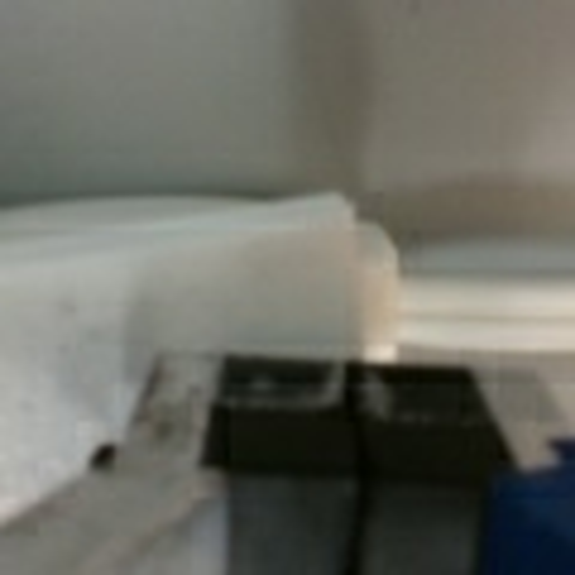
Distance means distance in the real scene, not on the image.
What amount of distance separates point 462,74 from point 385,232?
0.018m

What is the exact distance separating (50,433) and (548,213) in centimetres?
5.5

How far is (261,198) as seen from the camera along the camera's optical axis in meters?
0.076

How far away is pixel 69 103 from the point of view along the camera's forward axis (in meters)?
0.073

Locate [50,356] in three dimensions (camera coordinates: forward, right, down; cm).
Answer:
(5.9, -2.1, 0.4)

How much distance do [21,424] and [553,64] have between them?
0.060m

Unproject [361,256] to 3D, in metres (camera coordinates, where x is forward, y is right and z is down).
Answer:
(0.070, 0.005, -0.005)

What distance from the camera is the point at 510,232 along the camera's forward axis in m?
0.080

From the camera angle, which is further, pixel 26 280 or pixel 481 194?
pixel 481 194

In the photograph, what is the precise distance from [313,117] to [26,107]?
28 millimetres

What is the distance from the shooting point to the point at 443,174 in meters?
0.077

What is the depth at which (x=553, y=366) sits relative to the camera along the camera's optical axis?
0.083 metres

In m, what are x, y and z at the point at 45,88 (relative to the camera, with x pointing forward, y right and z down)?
(0.072, -0.026, -0.022)

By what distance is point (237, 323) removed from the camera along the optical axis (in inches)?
2.41

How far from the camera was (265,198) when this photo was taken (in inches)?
2.98

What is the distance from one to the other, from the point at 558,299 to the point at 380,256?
1.9cm

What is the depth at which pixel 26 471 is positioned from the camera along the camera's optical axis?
0.062 m

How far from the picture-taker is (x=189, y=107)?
73 millimetres
